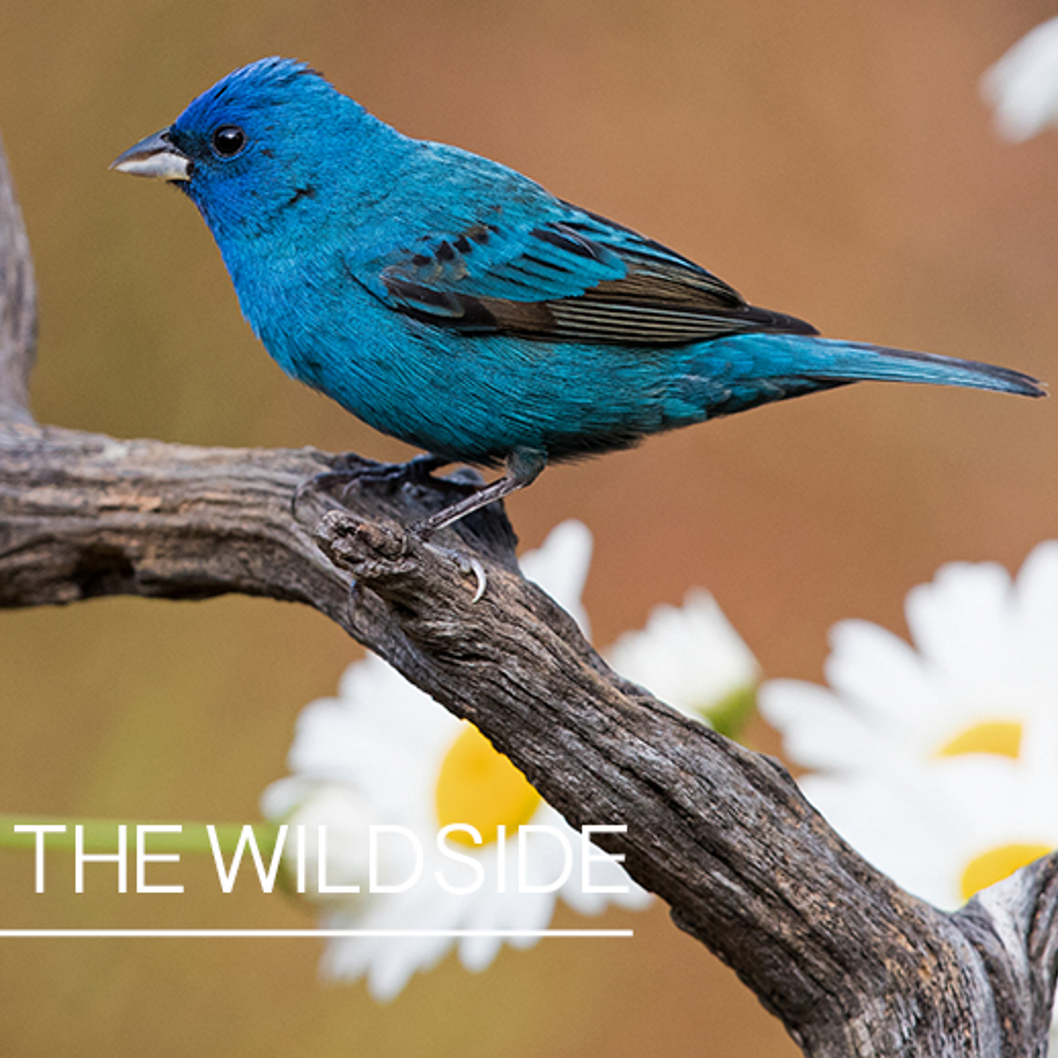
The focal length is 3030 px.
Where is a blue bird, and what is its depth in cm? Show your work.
Pixel: (478, 295)
Edge pixels: (113, 164), (1044, 391)
Apparent span = √((1044 − 113)² + (391 − 164)²) = 958 px
Physical span ≈ 12.1 cm
Depth = focal length × physical span / apparent span = 3030 × 12.1 / 958 = 38.3 cm
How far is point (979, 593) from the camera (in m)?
0.399
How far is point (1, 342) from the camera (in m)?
0.413
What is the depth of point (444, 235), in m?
0.386
